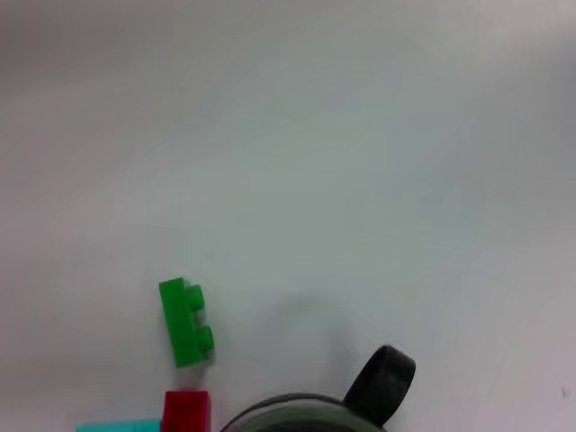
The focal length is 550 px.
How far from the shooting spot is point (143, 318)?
0.714 ft

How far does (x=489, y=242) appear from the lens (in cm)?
21.5

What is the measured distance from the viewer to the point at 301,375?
210mm

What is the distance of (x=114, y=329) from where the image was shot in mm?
217

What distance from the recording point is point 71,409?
8.34 inches

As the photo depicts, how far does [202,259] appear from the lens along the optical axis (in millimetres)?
221

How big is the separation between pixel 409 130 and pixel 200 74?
92mm

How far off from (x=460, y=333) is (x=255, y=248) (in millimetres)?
85

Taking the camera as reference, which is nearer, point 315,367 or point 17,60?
point 315,367

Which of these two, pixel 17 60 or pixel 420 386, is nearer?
pixel 420 386

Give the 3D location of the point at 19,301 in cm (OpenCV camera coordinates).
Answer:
(-10.5, 3.3, 22.2)

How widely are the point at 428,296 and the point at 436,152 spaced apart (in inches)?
2.31

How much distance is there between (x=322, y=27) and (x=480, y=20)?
0.07m

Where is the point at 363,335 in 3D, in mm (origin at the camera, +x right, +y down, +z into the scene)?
(31, 44, 211)

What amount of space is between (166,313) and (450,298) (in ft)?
0.35

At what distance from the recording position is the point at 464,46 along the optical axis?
23.3cm

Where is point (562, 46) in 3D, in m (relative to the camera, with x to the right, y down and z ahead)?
(0.117, -0.072, 0.230)

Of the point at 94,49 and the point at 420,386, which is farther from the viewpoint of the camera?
the point at 94,49

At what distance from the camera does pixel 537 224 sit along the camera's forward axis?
216 millimetres

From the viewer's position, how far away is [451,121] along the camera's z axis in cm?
22.7

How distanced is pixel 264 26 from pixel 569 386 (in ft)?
0.62
